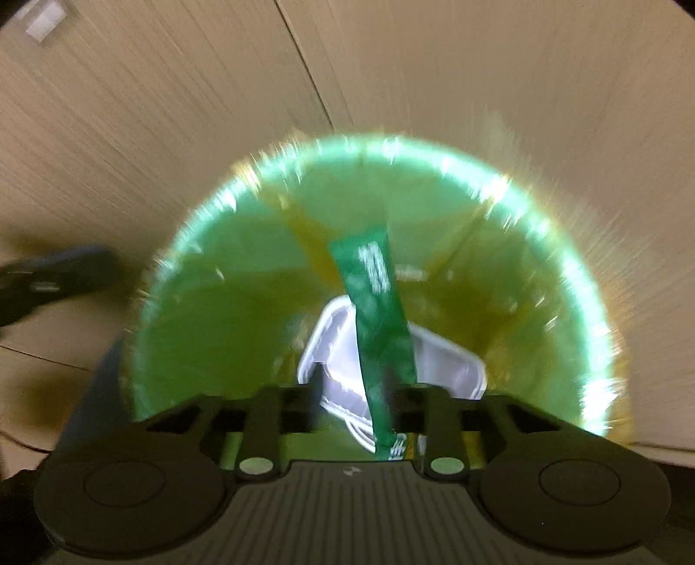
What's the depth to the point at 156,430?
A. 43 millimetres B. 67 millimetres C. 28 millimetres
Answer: B.
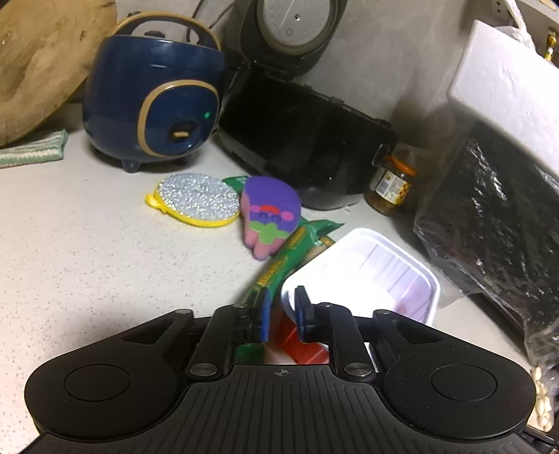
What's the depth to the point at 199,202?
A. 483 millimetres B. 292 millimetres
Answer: B.
